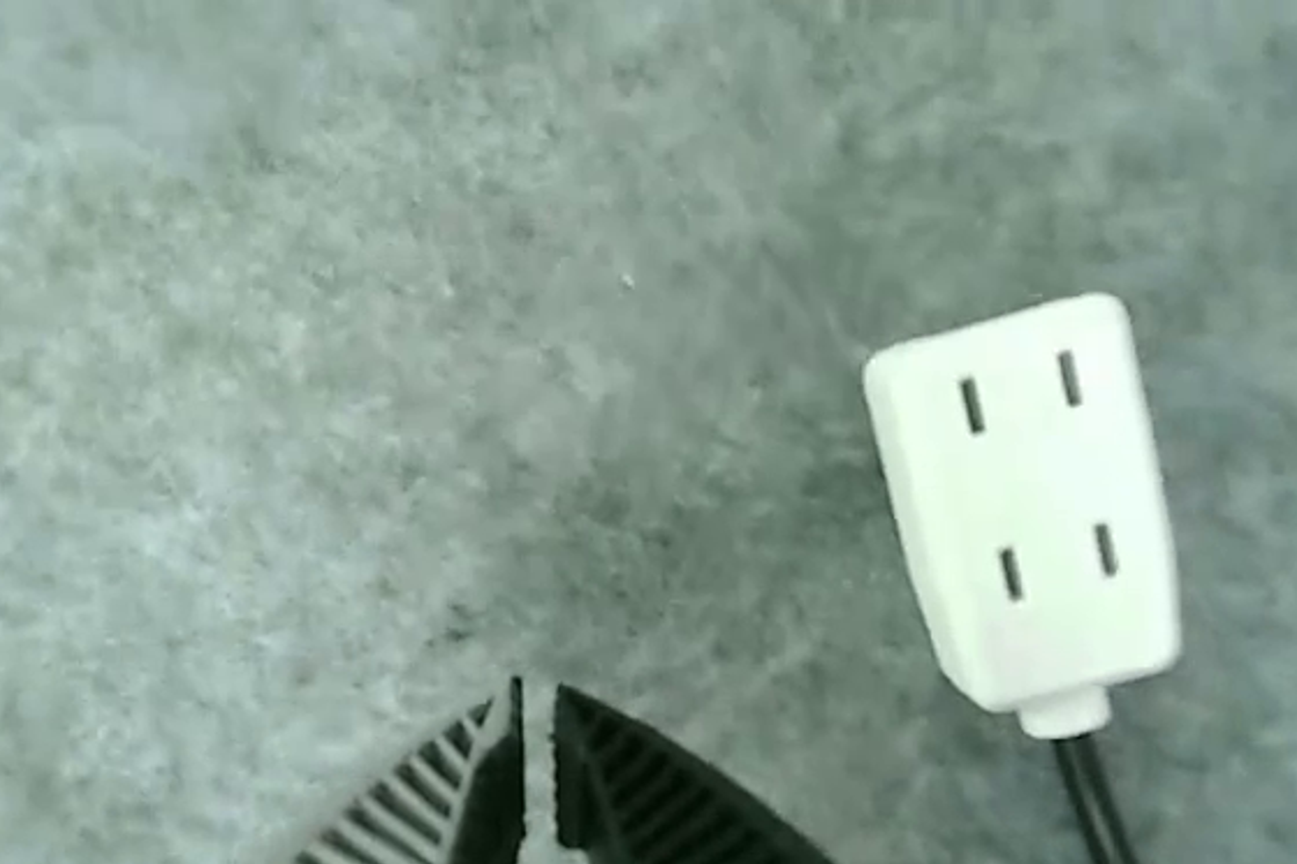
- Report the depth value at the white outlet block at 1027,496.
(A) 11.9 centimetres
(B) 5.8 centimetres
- A
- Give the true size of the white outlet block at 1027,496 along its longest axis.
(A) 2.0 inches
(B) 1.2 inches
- A
